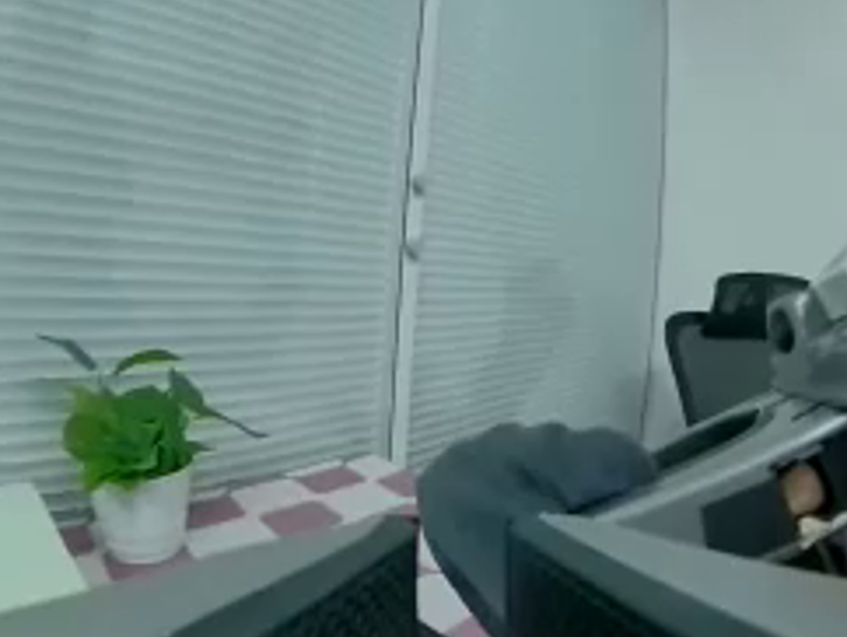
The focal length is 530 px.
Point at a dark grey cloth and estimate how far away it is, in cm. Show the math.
Position in the image: (551, 470)
Edges: (451, 586), (574, 433)
Apparent span = √((574 − 451)² + (586 − 433)²) = 196 px
Actual span ≈ 6.4 cm
Distance = focal length × actual span ÷ apparent span = 530 × 6.4 ÷ 196 = 17.3 cm
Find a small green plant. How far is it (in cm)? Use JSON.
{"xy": [124, 432], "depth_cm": 44.2}
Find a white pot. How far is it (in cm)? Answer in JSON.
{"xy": [145, 519], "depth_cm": 42.4}
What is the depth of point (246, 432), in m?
0.654
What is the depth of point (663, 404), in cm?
161.0
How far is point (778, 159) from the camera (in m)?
1.463
